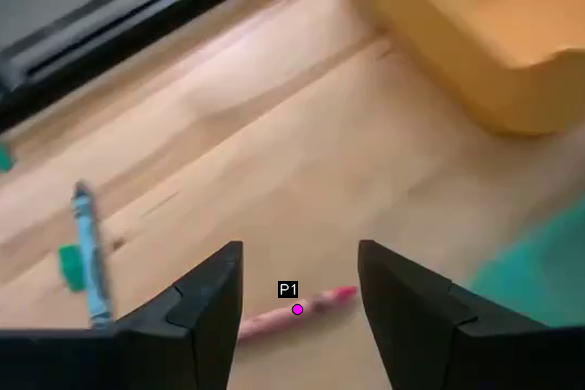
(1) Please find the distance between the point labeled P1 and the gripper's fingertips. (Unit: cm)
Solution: 6.8 cm
